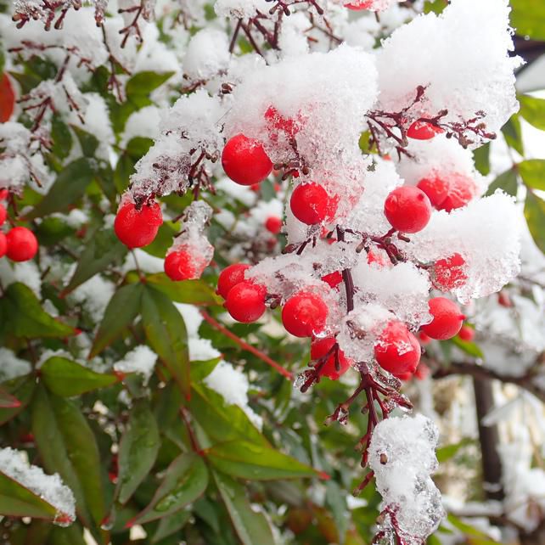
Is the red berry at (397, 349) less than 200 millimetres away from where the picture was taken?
Yes.
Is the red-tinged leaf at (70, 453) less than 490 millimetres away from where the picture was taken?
Yes.
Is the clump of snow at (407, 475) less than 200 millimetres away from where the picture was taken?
Yes.
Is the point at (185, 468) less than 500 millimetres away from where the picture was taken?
Yes.
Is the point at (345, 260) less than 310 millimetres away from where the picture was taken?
Yes.
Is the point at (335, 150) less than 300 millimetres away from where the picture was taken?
Yes.
